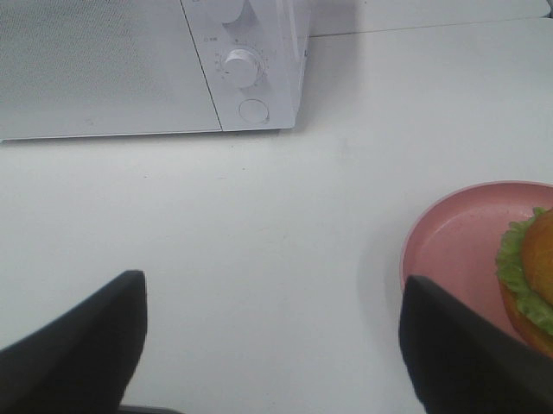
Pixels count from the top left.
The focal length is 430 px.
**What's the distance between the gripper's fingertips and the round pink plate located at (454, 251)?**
The gap is 304mm.

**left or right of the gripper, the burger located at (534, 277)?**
Right, judging by the image.

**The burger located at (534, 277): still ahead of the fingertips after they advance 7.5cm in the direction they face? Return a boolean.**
true

